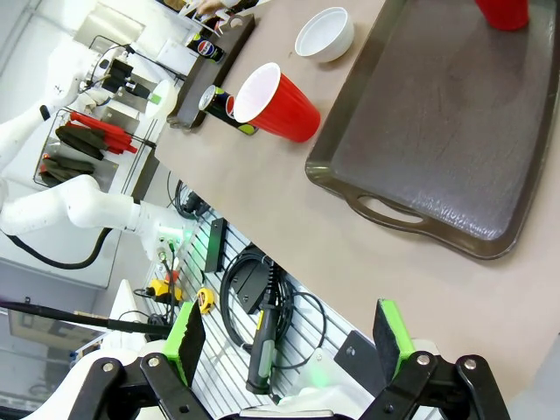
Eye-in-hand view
I want to know how far the point at (92, 105) is from the camera.
approx. 3.27m
How far is the point at (55, 372) to the point at (400, 135)?
approx. 5.25m
How far apart are the point at (92, 105) and the point at (206, 248) in real space, point to point?
approx. 3.50m
How far into the scene is the point at (206, 248), counting from the camera?
approx. 0.89m
For this image, determine the depth of the point at (136, 253).
approx. 3.49m
How far is the point at (400, 135) from where the picture was taken?
approx. 0.35m
Verify: the point at (55, 372) has smaller depth from the camera than the point at (526, 136).
no
